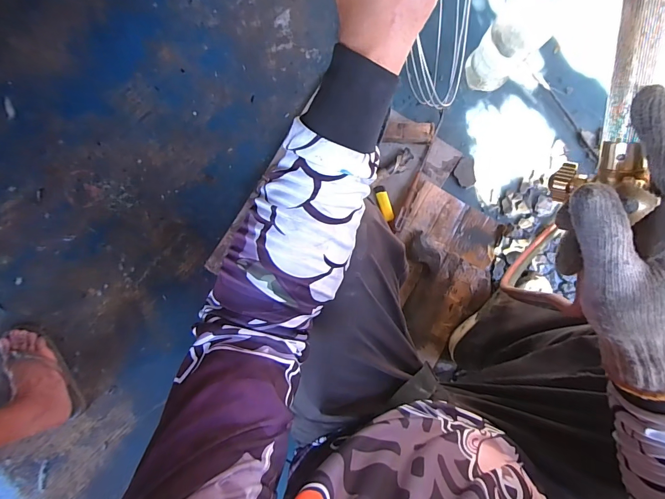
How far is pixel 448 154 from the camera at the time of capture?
2.645ft

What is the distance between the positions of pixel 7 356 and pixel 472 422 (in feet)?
3.21

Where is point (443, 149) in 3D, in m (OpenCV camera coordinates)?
(0.249, -0.225, 0.807)

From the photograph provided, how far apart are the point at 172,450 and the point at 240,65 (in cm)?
85.1

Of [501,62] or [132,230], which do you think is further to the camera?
[132,230]

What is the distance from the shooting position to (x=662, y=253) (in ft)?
0.72

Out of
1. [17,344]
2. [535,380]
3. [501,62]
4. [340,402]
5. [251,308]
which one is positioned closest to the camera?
[251,308]

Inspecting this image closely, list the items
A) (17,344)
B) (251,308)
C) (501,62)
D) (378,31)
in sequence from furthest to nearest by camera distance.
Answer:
(17,344)
(501,62)
(251,308)
(378,31)

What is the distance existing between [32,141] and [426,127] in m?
0.98

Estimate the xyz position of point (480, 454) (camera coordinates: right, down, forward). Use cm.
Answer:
(16.2, 22.3, 39.2)

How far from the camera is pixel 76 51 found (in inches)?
36.87

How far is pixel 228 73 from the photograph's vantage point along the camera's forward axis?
2.806 ft

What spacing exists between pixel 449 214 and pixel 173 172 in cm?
65.5

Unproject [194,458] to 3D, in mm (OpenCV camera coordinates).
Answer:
(-84, 127, 218)

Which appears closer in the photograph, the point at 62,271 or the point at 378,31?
the point at 378,31

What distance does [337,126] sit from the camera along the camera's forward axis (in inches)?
9.48

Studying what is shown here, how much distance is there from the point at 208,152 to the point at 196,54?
9.48 inches

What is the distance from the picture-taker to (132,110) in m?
0.87

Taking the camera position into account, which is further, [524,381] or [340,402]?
[524,381]

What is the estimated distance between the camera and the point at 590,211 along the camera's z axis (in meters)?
0.22

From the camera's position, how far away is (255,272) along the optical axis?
27.9 cm

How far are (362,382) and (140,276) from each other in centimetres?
65.5

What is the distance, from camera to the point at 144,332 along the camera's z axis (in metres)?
0.86
